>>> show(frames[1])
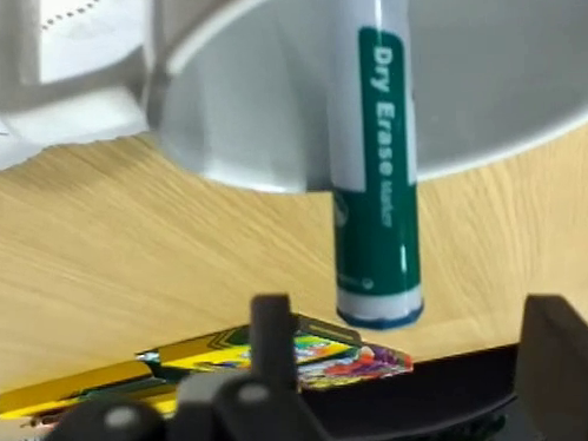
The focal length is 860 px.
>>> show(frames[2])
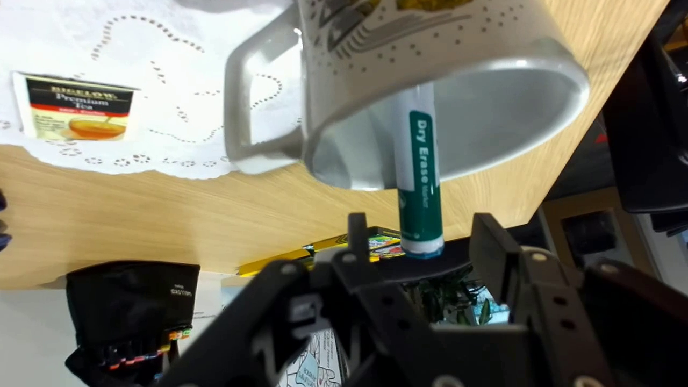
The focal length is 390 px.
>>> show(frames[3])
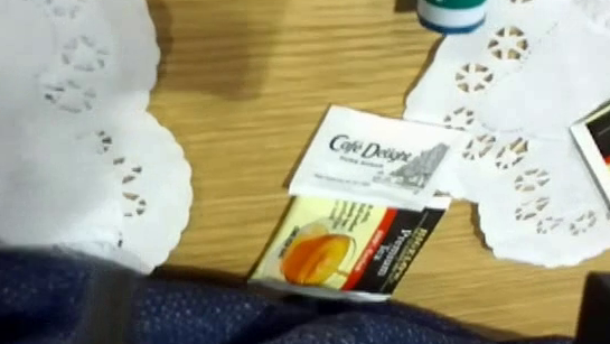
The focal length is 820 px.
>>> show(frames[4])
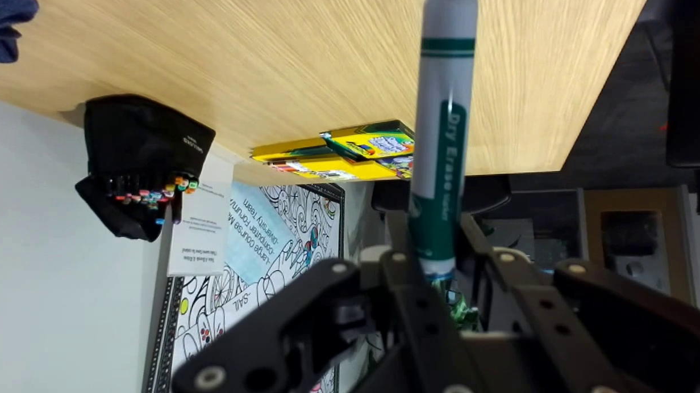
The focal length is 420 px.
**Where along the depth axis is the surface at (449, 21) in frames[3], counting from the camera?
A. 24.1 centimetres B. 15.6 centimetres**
A

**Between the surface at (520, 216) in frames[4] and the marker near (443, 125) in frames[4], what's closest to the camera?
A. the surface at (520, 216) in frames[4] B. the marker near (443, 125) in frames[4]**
B

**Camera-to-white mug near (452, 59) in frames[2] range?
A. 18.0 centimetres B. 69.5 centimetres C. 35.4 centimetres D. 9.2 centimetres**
D

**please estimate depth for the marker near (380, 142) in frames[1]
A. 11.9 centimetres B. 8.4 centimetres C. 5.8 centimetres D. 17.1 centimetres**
D

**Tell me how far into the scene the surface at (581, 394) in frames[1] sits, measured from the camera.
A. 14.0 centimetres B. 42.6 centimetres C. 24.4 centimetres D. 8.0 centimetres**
A

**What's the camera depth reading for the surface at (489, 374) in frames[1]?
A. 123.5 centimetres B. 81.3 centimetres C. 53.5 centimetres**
A

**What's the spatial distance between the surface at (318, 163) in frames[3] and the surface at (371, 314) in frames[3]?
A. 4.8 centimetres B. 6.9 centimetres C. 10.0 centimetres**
B

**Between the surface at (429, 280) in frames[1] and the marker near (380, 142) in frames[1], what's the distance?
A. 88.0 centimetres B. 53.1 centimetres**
B

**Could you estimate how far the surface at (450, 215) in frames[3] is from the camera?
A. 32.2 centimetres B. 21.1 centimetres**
A

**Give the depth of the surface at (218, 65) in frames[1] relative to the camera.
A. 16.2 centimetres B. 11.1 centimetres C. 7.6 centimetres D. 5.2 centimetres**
A

